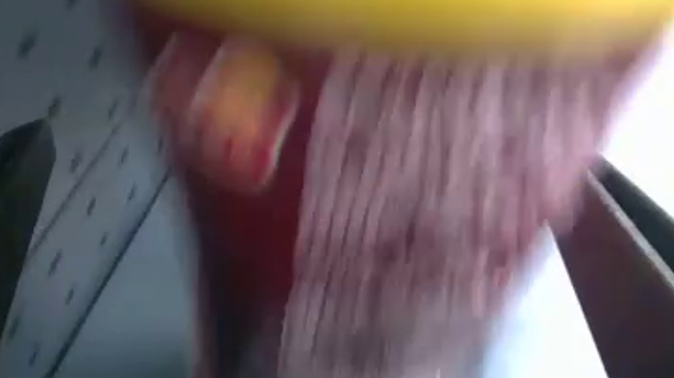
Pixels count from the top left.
Operator: pixel (644, 159) vs pixel (51, 360), which is further away
Return JSON.
Robot: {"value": "pixel (644, 159)"}
Operator: Would you say pixel (57, 101) is behind pixel (72, 352), depth-wise, from the camera's view? Return JSON.
Robot: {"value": false}
Operator: In three-dimensional space, how far apart are pixel (558, 289) and pixel (72, 352) (m)? Return JSON.
Robot: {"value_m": 0.194}
Operator: How far does pixel (558, 289) lie from the point of view of this shot (m)? Return JSON.
Robot: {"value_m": 0.271}
Operator: Say which is nearer to the lens: pixel (536, 315) or pixel (66, 339). Return JSON.
Robot: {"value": "pixel (66, 339)"}
Operator: Between pixel (644, 159) and pixel (51, 360), how far is it (m)? Return JSON.
Robot: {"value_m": 0.282}
